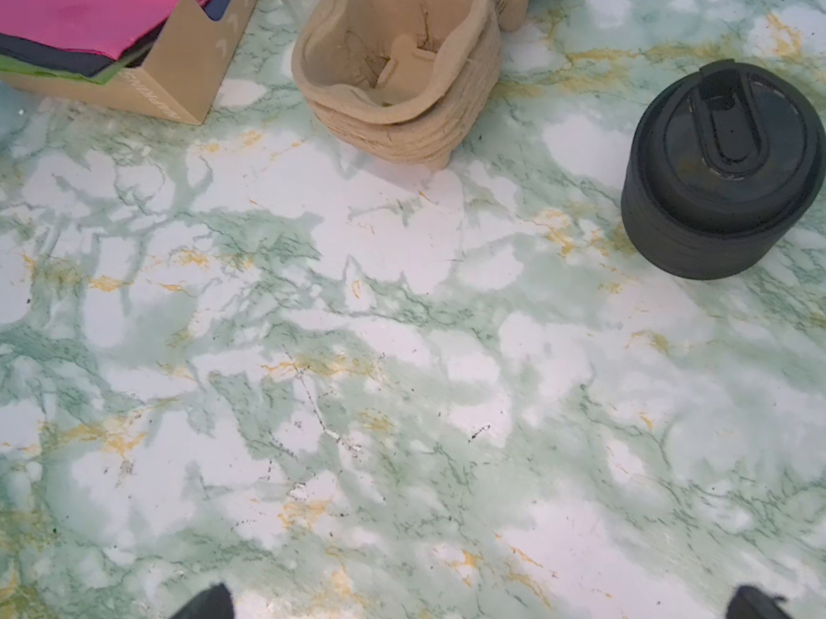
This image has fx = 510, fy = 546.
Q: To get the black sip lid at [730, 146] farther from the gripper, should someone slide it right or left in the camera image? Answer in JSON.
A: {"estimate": "right"}
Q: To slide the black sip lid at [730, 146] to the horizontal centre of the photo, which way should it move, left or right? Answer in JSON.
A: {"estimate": "left"}
